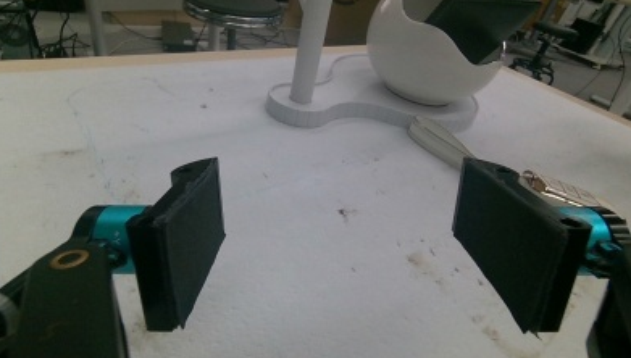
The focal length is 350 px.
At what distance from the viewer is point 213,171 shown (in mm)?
98

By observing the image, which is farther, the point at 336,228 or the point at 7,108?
the point at 7,108

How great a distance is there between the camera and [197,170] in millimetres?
95

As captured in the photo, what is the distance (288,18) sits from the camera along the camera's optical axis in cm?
262.9

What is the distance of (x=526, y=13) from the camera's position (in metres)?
0.30

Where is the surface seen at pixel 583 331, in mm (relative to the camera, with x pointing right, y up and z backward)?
(143, -82, -190)

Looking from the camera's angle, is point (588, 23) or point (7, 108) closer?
point (7, 108)

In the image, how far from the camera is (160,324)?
7.6 cm

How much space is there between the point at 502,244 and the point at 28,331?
91 millimetres

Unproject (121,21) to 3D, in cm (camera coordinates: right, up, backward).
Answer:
(-114.1, 92.7, -202.2)

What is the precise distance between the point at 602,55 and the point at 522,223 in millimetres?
4739

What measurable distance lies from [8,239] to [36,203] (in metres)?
0.03

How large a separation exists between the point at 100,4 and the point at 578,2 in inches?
164.80

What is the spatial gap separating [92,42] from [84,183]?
5.479ft

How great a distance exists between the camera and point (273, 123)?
0.30m

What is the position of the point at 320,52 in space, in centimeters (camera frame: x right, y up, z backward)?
(0.4, 10.4, -28.7)

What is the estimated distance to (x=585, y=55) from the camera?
142.53 inches

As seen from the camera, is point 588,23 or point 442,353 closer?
point 442,353

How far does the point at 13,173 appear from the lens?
0.19 meters

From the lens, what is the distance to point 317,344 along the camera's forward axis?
0.15 metres

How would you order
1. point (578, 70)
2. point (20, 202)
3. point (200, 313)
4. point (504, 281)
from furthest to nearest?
point (578, 70) > point (20, 202) > point (200, 313) > point (504, 281)

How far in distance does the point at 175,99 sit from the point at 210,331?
0.21 metres

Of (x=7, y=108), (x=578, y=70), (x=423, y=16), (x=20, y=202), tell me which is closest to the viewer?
(x=20, y=202)
